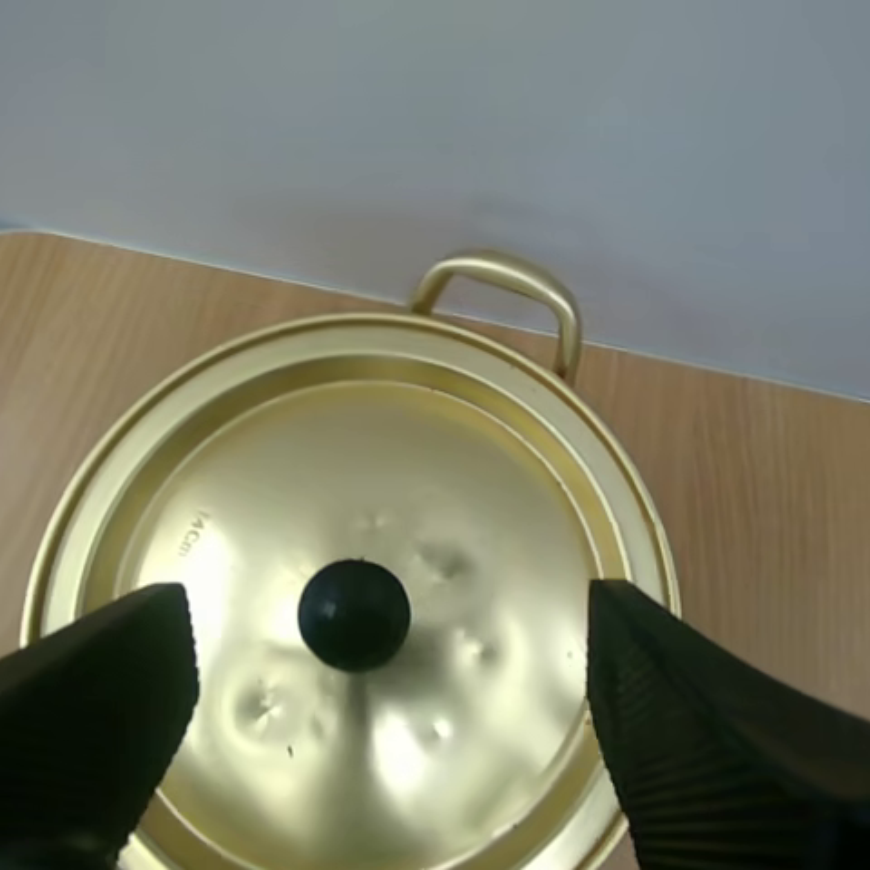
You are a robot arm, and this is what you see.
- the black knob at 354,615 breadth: 2.8 cm
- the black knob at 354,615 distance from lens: 16.6 cm
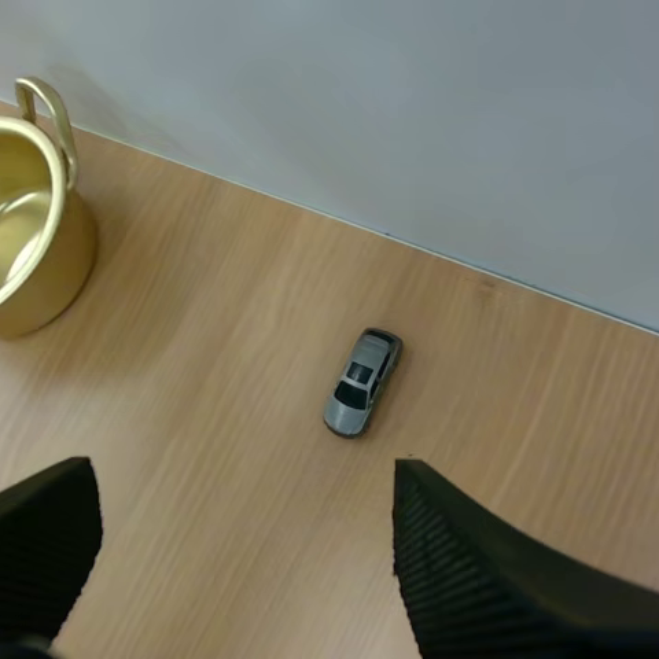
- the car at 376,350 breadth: 2.5 cm
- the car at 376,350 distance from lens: 30.8 cm
